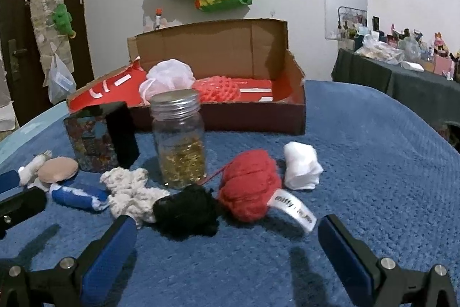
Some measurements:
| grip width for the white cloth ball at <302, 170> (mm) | 30 |
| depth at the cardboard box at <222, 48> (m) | 0.446 |
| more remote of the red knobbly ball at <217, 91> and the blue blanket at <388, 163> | red knobbly ball |
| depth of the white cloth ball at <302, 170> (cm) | 16.8 |
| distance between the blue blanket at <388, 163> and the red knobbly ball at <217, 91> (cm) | 22.3 |
